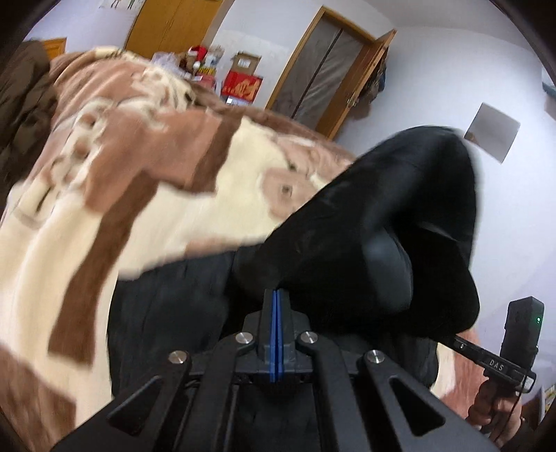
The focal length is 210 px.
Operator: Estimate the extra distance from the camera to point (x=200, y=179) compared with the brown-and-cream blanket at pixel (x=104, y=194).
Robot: 13.9 cm.
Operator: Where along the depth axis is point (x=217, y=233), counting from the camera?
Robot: 35.1 cm.
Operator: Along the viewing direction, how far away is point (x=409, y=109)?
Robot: 142.3 cm.
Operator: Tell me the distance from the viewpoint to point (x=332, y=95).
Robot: 244.1 cm.
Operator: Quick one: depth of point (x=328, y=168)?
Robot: 74.2 cm.
